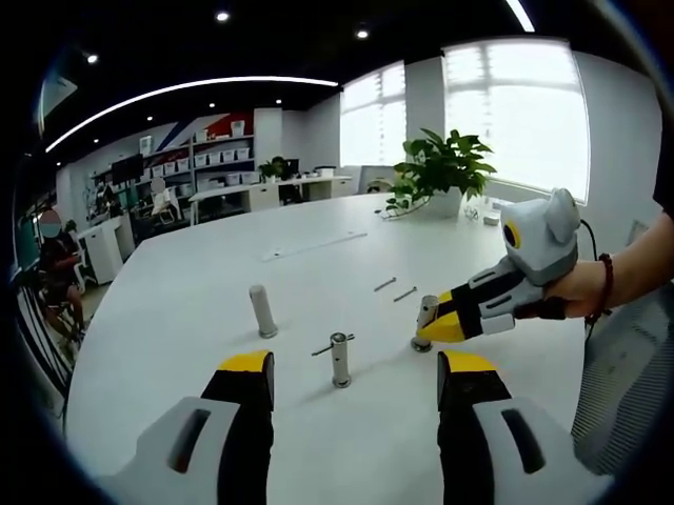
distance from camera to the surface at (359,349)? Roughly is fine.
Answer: 236 mm
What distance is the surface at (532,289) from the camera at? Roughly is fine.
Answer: 148 mm
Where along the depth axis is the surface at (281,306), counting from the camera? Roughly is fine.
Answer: 311 mm
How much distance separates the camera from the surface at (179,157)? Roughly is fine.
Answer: 3493 mm
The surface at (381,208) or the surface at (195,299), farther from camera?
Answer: the surface at (381,208)
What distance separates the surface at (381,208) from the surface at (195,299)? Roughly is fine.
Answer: 791 mm
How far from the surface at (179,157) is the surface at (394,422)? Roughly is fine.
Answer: 5604 mm
